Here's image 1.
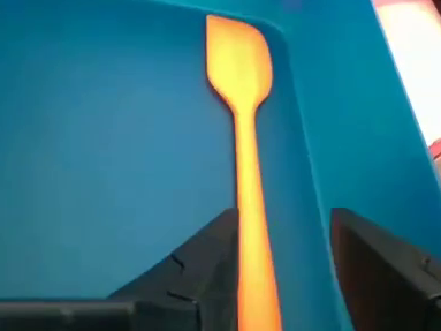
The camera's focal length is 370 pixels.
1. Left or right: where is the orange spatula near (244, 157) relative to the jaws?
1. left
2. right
1.
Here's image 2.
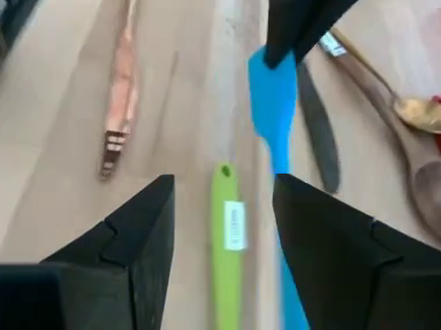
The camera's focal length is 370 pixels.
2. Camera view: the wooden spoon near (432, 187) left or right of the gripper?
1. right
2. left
1.
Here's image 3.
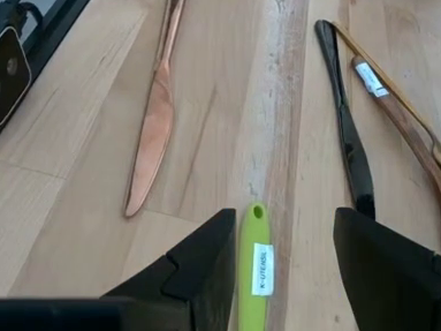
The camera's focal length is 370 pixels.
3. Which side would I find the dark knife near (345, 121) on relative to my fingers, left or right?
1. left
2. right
2.
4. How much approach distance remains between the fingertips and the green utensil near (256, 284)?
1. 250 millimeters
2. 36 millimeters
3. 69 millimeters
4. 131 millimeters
3.
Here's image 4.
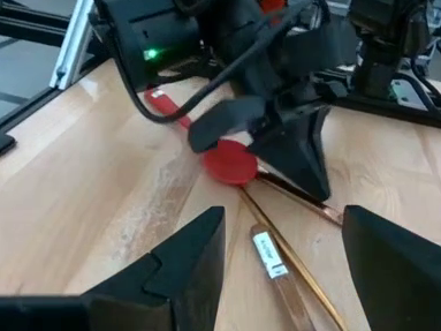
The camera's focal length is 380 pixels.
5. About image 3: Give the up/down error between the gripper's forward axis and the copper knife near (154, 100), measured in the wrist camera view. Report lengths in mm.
up: 3 millimeters
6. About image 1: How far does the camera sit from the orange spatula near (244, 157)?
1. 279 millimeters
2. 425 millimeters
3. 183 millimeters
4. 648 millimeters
3.
